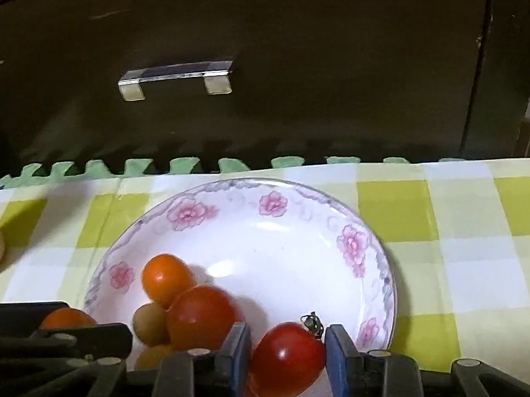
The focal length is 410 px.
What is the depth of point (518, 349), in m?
0.21
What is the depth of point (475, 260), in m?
0.26
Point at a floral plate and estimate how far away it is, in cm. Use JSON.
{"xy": [289, 250], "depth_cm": 27.2}
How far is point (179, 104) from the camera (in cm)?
31.8
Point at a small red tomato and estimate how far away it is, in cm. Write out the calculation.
Position in the image: (286, 364)
Edges: (276, 326), (297, 395)
Size in pixels = sqrt((297 - 276)^2 + (395 - 326)^2) = 72 px
True size ≈ 2.6 cm
Depth = focal length * true size / size in pixels = 410 * 2.6 / 72 = 14.8 cm
